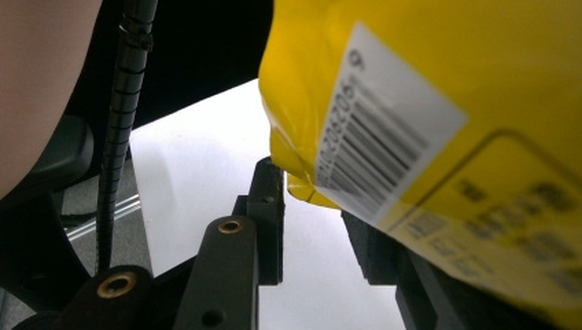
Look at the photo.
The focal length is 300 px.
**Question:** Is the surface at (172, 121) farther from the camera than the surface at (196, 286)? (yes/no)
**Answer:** Yes

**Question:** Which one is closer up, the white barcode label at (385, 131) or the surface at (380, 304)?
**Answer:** The white barcode label at (385, 131)

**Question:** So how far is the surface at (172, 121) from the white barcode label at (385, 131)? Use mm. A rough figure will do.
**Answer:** Approx. 380 mm

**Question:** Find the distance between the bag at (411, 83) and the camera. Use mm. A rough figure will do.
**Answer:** Approx. 44 mm

